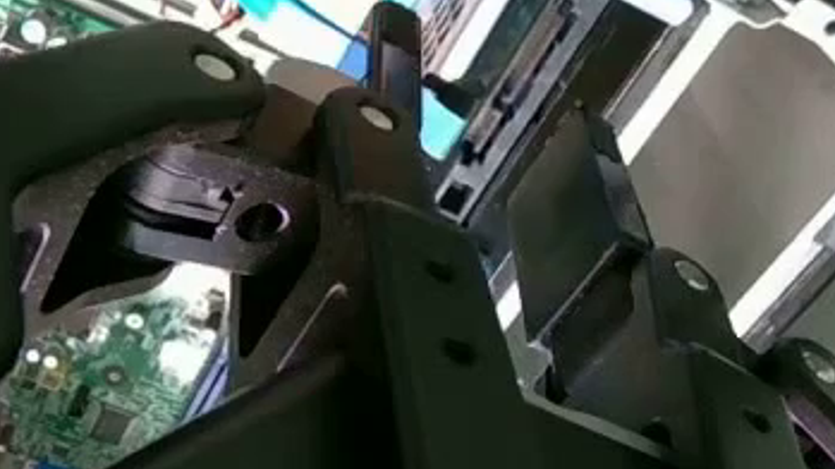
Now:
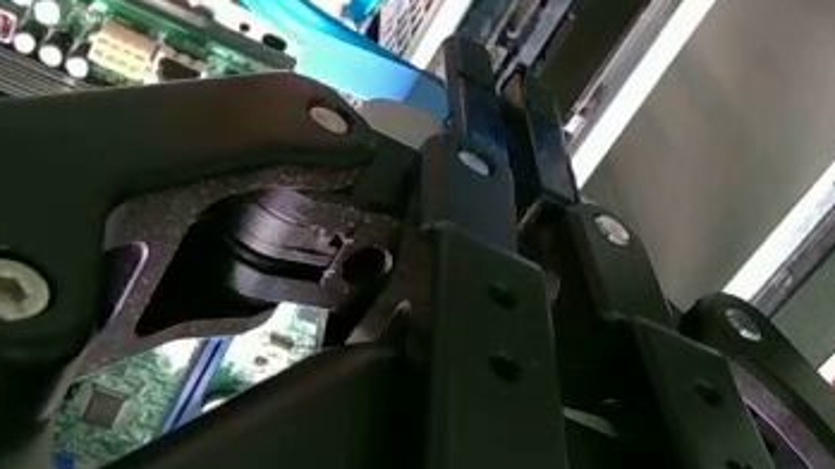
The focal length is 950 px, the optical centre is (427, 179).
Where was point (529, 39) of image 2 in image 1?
[523, 103]
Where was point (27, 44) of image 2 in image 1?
hidden
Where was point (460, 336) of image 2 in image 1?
on the gripper
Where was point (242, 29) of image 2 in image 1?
hidden
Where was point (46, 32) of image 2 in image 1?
hidden
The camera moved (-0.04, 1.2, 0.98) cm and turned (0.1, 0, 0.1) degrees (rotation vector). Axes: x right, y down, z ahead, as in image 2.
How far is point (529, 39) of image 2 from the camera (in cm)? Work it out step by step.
Match in image 1: (523, 103)
Lens distortion: small
With the camera's turn undone = (523, 103) rotated by (-0.1, 0, -0.1) degrees = (523, 105)
Disparity in y = 105 - 39 = 66 px
Pixels from centre = 105 - 179 = -74 px
Depth = (focal length × move down - pixels from centre × move ahead) / disparity = (950 × 1.2 - (-74) × 0.98) / 66 = (1140 - (-72.52)) / 66 = 1212.52 / 66 = 18.4 cm
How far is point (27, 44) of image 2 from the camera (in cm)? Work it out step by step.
Match in image 1: hidden, so can't triangulate
Depth ≈ 31.2 cm
